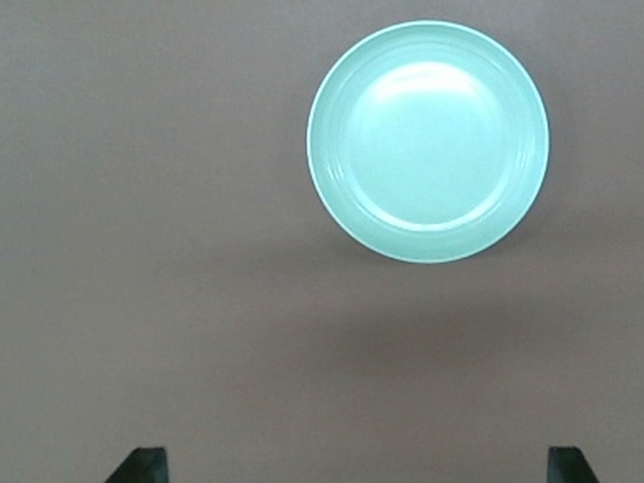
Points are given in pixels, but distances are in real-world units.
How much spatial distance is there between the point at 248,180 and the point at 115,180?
0.120 m

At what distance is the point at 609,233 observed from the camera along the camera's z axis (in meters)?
0.531

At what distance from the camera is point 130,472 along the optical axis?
5.53 inches

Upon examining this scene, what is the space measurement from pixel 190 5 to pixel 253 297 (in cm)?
25.9

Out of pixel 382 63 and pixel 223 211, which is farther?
pixel 223 211

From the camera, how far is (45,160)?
603 millimetres

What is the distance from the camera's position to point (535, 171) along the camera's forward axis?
51.0cm

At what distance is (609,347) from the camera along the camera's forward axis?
1.809ft

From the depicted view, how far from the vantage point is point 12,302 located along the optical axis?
639 millimetres

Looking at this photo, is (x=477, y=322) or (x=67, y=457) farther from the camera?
(x=67, y=457)

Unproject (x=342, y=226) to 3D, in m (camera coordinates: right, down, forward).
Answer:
(0.019, -0.013, 0.543)

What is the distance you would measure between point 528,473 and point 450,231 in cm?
24.5

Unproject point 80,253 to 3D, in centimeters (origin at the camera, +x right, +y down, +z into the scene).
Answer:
(-21.8, 1.0, 61.7)

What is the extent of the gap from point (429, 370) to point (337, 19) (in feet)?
1.049

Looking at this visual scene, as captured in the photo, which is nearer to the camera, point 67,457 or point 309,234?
point 309,234

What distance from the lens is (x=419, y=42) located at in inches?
20.35

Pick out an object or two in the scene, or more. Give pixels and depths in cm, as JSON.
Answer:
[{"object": "green plate", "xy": [429, 140], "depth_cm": 53.6}]

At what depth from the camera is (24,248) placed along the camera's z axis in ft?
2.050
